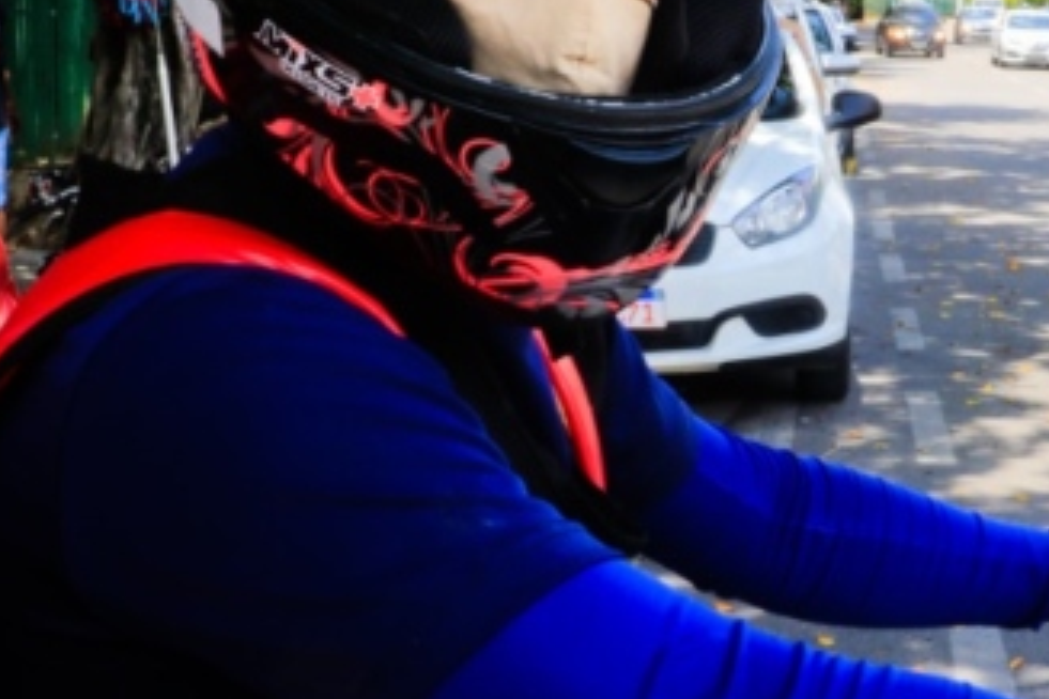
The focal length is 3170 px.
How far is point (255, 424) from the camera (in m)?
1.150
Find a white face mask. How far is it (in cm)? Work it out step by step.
Pixel: (556, 20)
Edge pixels: (457, 11), (646, 27)
Apparent size = sqrt((646 - 457)**2 + (27 - 11)**2) = 190 px
True size ~ 8.0 cm
Distance = focal length * true size / apparent size = 3170 * 8.0 / 190 = 133.5 cm
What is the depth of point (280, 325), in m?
1.174
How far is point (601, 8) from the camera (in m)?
1.339
